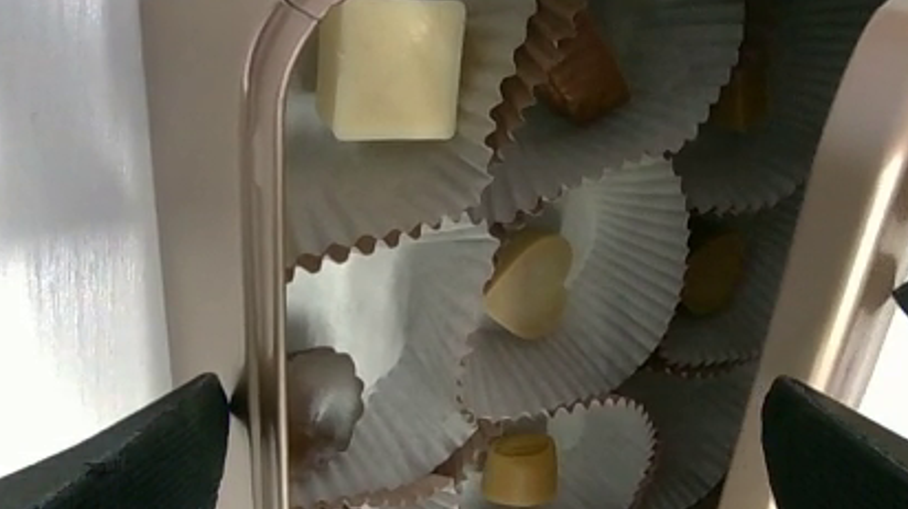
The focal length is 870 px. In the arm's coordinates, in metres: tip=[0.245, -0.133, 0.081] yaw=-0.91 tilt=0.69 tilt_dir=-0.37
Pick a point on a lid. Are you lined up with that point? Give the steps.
Lid: pixel (845, 311)
Where the gripper would land, going straight down: (323, 244)
Offset right in the image ≈ 0.061 m
Offset up in the image ≈ 0.007 m (measured in the arm's xy plane; from this camera angle, the point appears below the landing spot)
Image right, in the arm's axes = (cos(yaw), sin(yaw)) = (cos(-0.91), sin(-0.91)) = (0.614, -0.790)
Image up, in the arm's axes = (-sin(yaw), cos(yaw)) = (0.790, 0.614)
Move = offset right × image right + offset up × image up = 0.061 × (0.614, -0.790) + 0.007 × (0.790, 0.614) = (0.043, -0.044) m
New position = tip + move = (0.245, -0.133) + (0.043, -0.044) = (0.288, -0.177) m
Distance to move = √(0.043² + (-0.044)²) = 0.062 m
Lined up (within 0.02 m)? 0.062 ≥ 0.02, so no
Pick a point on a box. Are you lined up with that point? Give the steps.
Box: pixel (217, 47)
Where the gripper would land, going straight down: (323, 244)
Offset right in the image ≈ -0.029 m
Offset up in the image ≈ 0.058 m
Image right, in the arm's axes = (cos(yaw), sin(yaw)) = (cos(-0.91), sin(-0.91)) = (0.614, -0.790)
Image up, in the arm's axes = (-sin(yaw), cos(yaw)) = (0.790, 0.614)
Move = offset right × image right + offset up × image up = -0.029 × (0.614, -0.790) + 0.058 × (0.790, 0.614) = (0.028, 0.059) m
New position = tip + move = (0.245, -0.133) + (0.028, 0.059) = (0.273, -0.074) m
Distance to move = √(0.028² + 0.059²) = 0.065 m
Lined up (within 0.02 m)? 0.065 ≥ 0.02, so no
